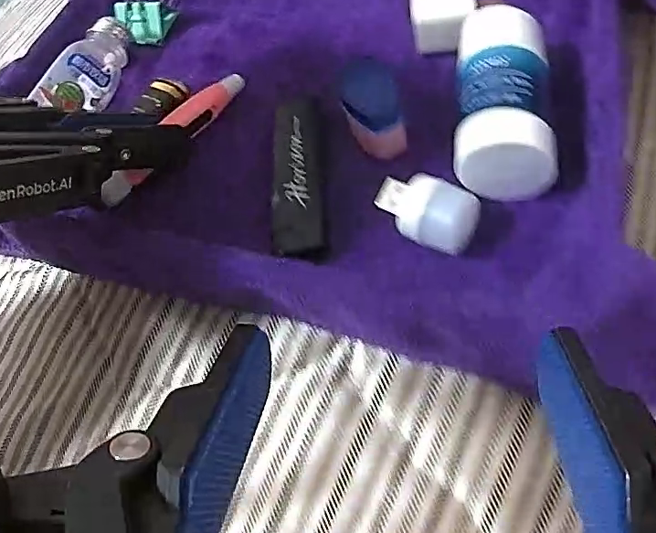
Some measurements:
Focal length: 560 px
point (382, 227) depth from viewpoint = 21.2 centimetres
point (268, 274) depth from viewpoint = 17.9 centimetres
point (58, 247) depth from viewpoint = 22.7 centimetres
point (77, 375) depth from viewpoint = 22.4 centimetres
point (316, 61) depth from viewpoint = 26.9 centimetres
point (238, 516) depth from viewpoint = 17.9 centimetres
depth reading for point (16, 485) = 7.8 centimetres
